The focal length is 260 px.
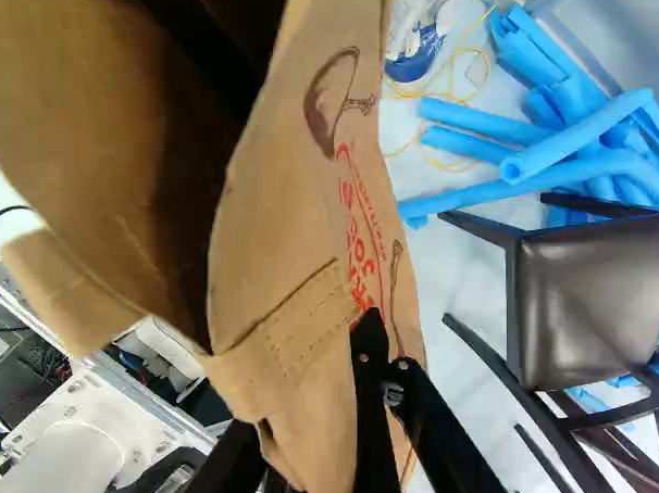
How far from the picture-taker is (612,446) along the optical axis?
46.4 centimetres

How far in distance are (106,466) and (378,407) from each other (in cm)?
50.0

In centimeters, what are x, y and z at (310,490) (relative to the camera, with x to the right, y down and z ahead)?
(-0.6, 7.2, 7.3)

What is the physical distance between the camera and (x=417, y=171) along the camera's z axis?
2.795ft

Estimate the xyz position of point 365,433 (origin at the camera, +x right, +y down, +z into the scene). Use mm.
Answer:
(13, 69, 91)

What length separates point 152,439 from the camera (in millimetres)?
400

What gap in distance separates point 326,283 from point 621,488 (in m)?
2.377

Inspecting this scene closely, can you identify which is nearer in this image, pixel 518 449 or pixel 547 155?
pixel 547 155

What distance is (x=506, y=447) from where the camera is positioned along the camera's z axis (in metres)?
1.222

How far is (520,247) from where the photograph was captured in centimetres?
48.9

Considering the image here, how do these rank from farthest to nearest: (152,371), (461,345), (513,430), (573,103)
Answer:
(513,430) > (461,345) > (573,103) > (152,371)

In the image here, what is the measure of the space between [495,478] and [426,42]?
0.838m

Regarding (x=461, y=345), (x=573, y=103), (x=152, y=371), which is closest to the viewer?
(x=152, y=371)

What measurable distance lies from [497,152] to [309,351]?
0.912 metres

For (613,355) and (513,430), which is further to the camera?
(513,430)

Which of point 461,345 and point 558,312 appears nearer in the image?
point 558,312

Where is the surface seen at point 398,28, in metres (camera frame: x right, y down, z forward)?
(0.154, -0.483, 0.578)

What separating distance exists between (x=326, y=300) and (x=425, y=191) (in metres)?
0.878

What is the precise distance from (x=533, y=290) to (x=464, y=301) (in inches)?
20.23

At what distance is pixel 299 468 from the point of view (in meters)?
0.074

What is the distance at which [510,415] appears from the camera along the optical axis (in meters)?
1.161

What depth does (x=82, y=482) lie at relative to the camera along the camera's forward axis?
1.077 ft

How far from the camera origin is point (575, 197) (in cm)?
74.3
